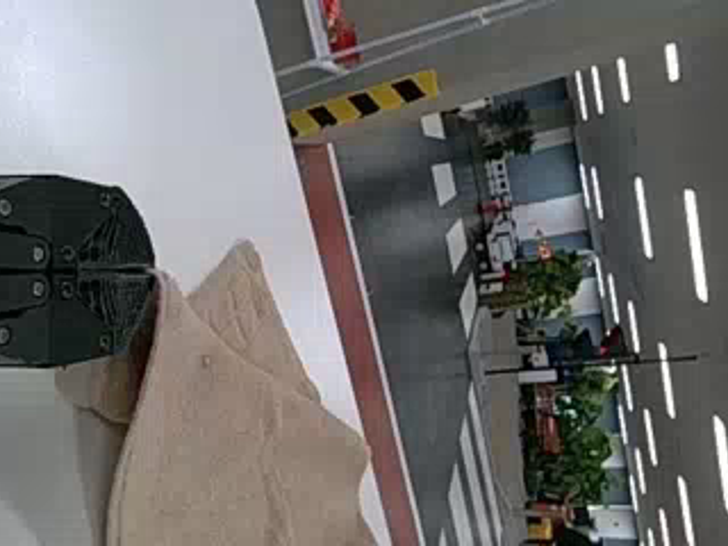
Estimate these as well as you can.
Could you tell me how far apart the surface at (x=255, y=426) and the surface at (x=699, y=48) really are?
Looks like 5.79 m.
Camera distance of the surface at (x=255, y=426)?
That's 0.37 m.
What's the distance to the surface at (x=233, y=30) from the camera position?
It's 0.47 m away.
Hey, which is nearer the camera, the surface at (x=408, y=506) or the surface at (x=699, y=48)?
Looks like the surface at (x=408, y=506).
